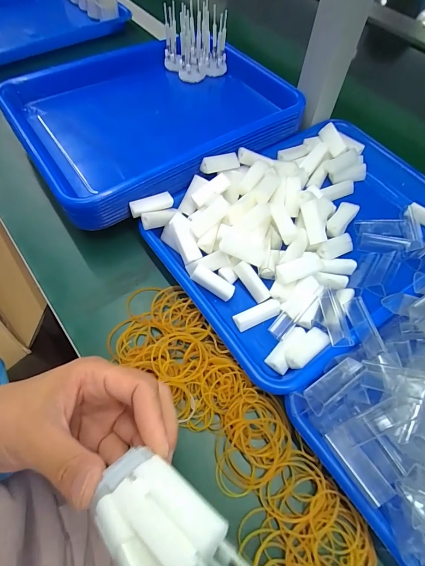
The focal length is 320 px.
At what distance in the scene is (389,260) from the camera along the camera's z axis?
357 mm

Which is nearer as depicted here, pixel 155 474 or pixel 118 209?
pixel 155 474

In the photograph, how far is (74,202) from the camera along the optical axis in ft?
1.040

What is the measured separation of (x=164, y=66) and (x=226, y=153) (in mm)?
225

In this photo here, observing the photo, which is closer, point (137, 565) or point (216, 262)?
point (137, 565)

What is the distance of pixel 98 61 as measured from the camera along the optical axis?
0.445 meters

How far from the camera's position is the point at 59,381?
19.3 cm

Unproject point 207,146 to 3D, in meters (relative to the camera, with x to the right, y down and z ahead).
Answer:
(-0.006, -0.154, 0.357)

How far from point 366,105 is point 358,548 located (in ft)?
4.076

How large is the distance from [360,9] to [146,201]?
321mm

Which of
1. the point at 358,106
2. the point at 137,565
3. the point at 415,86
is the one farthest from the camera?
the point at 358,106

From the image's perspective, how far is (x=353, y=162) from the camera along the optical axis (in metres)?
0.406

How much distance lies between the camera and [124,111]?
0.491 metres

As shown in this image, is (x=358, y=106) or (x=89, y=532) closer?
(x=89, y=532)

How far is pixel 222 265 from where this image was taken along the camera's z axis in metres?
0.328

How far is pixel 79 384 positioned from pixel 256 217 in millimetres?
230

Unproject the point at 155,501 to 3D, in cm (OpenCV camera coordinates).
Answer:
(-2.5, 9.8, 14.2)

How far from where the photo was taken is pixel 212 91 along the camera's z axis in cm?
48.7

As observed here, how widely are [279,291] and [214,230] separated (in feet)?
0.301

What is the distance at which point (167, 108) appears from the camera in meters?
0.495

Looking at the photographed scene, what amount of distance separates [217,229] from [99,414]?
20.3 centimetres

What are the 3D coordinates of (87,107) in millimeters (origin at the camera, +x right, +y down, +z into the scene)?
(-187, -263, 474)

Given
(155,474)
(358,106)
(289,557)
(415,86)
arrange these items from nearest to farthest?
(155,474), (289,557), (415,86), (358,106)
